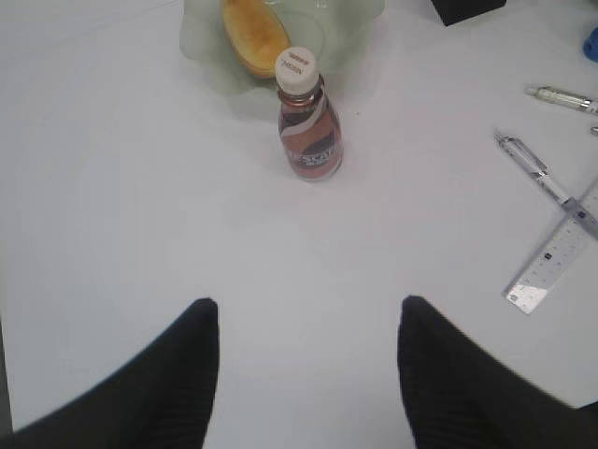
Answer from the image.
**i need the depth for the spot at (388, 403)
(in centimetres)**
Around 41 cm.

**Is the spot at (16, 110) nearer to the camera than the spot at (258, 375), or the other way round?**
The spot at (258, 375).

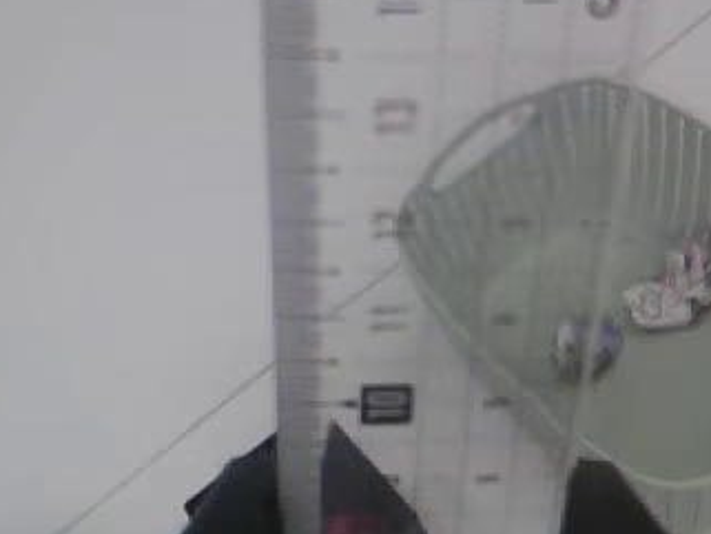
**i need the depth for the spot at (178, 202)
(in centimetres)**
Around 69 cm.

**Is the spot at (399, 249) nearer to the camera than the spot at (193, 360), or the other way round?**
The spot at (399, 249).

